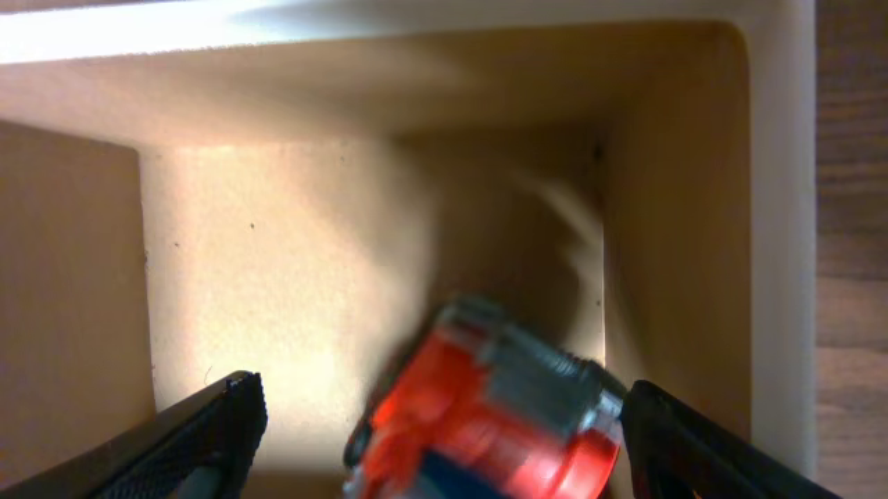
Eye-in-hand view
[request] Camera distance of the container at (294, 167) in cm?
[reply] 17 centimetres
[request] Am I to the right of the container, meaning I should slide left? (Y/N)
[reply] Y
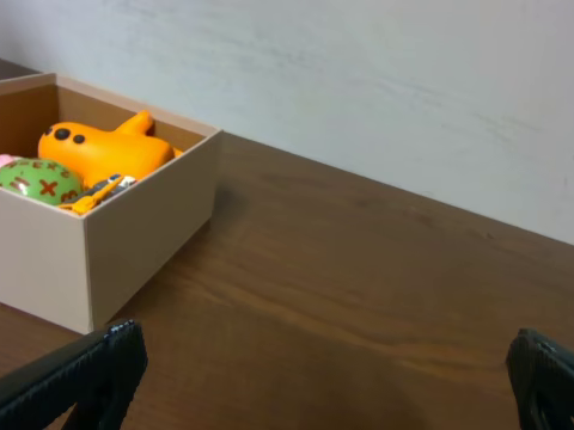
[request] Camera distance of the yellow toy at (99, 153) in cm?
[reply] 34 centimetres
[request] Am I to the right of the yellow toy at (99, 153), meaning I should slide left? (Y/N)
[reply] Y
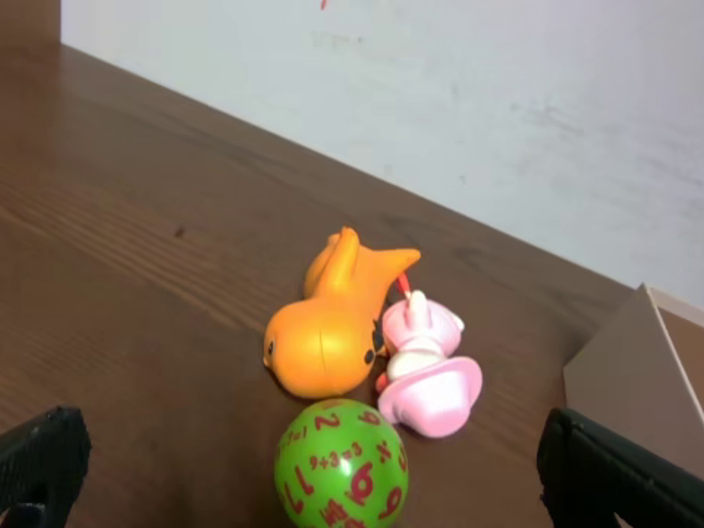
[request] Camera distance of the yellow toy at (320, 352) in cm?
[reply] 27 centimetres
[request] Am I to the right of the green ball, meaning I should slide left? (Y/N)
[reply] N
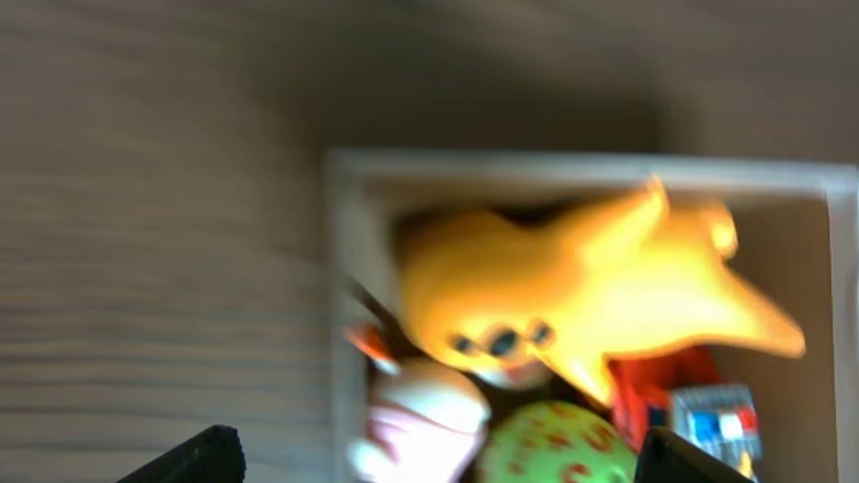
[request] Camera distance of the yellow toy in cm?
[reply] 18 centimetres
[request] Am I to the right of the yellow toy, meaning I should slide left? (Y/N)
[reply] N
